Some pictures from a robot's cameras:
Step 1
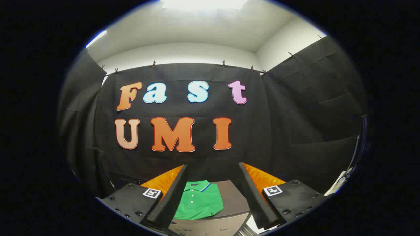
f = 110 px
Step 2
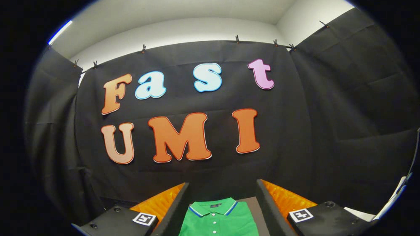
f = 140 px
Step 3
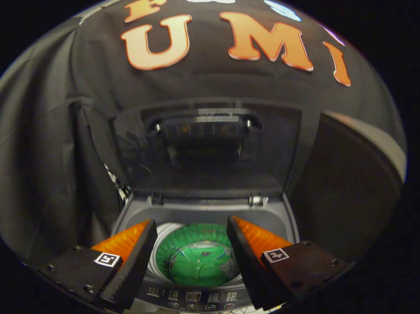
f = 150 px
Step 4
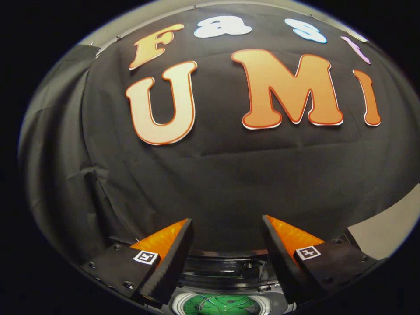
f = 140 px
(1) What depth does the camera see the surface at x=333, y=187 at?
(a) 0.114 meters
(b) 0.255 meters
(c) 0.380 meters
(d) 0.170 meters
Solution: (c)
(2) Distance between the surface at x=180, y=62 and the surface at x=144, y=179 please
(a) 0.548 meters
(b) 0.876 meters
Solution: (a)
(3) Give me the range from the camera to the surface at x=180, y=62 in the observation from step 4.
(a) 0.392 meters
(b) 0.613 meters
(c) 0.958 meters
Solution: (a)
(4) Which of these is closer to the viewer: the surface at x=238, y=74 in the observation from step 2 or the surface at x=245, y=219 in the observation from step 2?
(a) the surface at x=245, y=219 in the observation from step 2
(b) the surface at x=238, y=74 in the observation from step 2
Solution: (a)
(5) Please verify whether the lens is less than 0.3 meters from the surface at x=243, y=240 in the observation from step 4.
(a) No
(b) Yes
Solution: (a)
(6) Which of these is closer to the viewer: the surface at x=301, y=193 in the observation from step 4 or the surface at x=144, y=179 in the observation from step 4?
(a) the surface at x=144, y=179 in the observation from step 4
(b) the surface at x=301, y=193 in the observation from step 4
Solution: (b)
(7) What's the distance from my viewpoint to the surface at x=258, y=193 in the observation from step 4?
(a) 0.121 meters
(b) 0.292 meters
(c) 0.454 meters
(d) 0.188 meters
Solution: (c)
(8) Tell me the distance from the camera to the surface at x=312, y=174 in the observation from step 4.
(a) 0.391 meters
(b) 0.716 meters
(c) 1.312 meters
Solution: (a)
